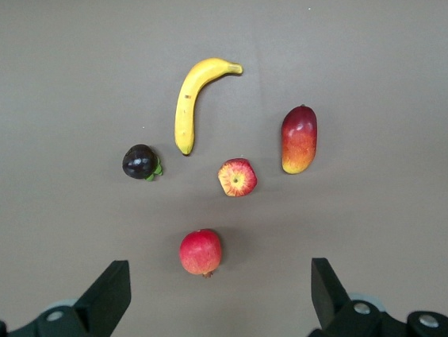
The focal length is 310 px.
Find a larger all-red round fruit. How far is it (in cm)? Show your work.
Pixel: (200, 249)
Edge pixels: (200, 230), (200, 274)
Size in the image = 274 - 230 = 44 px
Real size ≈ 7.7 cm
Distance = focal length * real size / size in the image = 310 * 7.7 / 44 = 54.2 cm
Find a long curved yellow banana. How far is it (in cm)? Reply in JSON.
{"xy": [208, 70], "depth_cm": 53.0}
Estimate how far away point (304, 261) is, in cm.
59.9
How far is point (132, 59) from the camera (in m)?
0.564
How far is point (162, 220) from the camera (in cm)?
59.3
